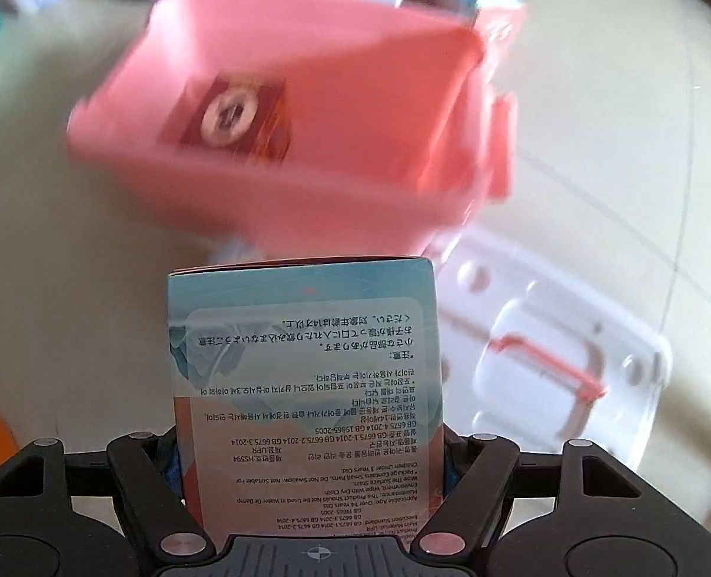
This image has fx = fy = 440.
For this image, determine the depth of the pale blue box at pixel [306, 371]. 9.9 cm
Distance of the pink bin at pixel [311, 95] from the lens? 38.2 cm
Would you say point [170, 161] is behind point [623, 130], depth-wise, from the camera's view? no
When you look at this photo, can you tell me which of the two, point [633, 303] or point [160, 33], is positioned farther away from the camera that took it? point [633, 303]
How far apart are the pale blue box at pixel [306, 371] and point [170, 161] in real space, point to point? 18.7 cm
Give the depth of point [339, 86] relative to the camera. 36.6 cm
